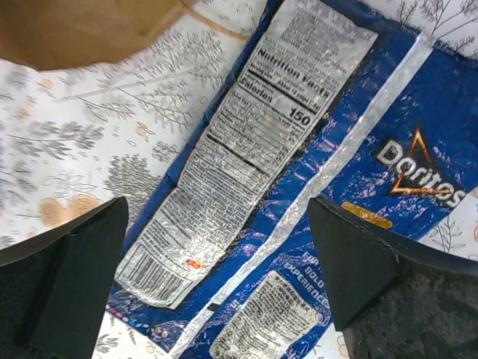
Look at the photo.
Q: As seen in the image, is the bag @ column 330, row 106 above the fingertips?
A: yes
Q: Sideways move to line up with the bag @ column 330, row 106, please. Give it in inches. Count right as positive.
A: +2.7
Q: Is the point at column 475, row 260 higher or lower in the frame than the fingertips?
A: lower
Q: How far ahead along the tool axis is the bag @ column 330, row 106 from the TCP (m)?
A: 0.076
